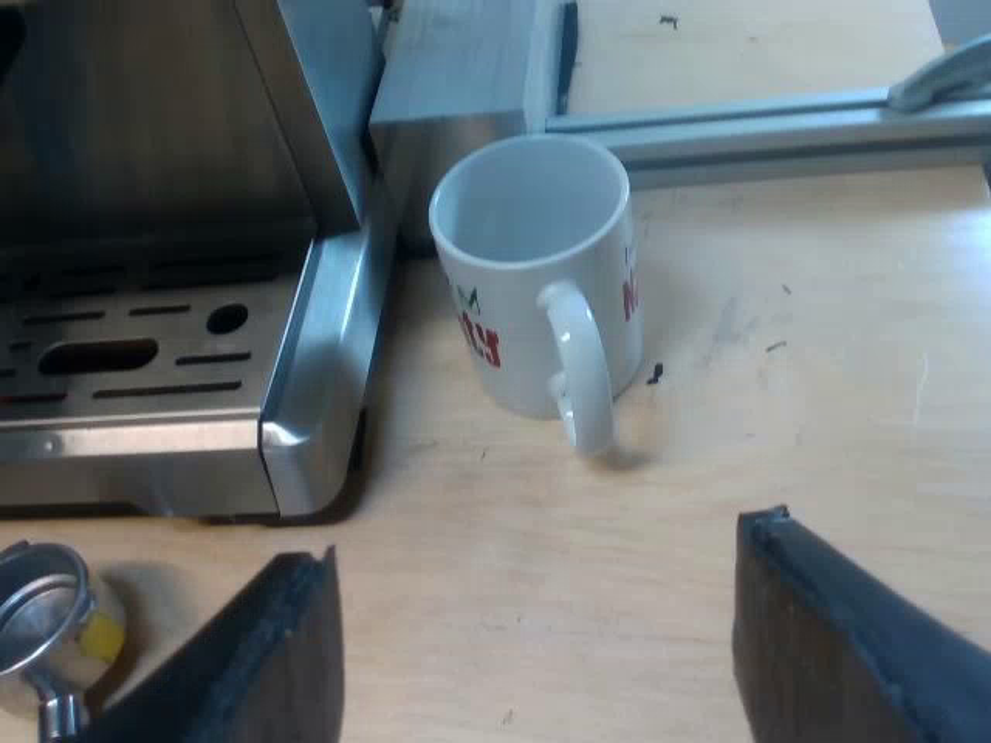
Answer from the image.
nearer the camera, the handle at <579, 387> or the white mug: the handle
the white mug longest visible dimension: 121 mm
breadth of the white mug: 76 mm
